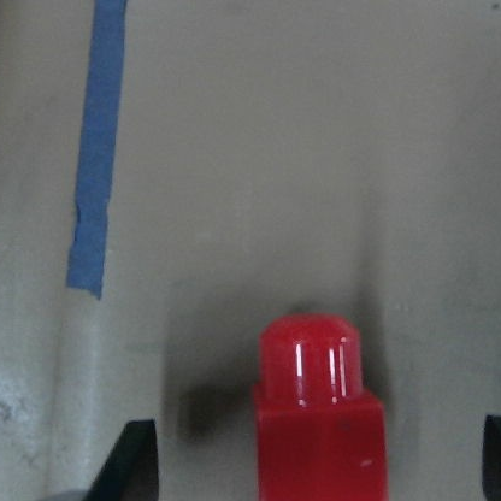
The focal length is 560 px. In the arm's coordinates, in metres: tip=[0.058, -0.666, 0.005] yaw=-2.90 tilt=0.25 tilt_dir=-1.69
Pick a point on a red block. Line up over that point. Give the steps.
Red block: pixel (319, 423)
Going straight down, the gripper lands at: (317, 432)
Offset right in the picture ≈ -0.003 m
Offset up in the picture ≈ 0.008 m
Picture right, in the arm's axes = (cos(yaw), sin(yaw)) = (cos(-2.90), sin(-2.90)) = (-0.971, -0.239)
Picture up, in the arm's axes = (-sin(yaw), cos(yaw)) = (0.239, -0.971)
Move = offset right · picture right + offset up · picture up = -0.003 · (-0.971, -0.239) + 0.008 · (0.239, -0.971) = (0.005, -0.007) m
Target = tip + move = (0.058, -0.666) + (0.005, -0.007) = (0.063, -0.673) m
Length of the move = √(0.005² + (-0.007)²) = 0.009 m
Lined up before the move (within 0.02 m)? 0.009 < 0.02, so yes
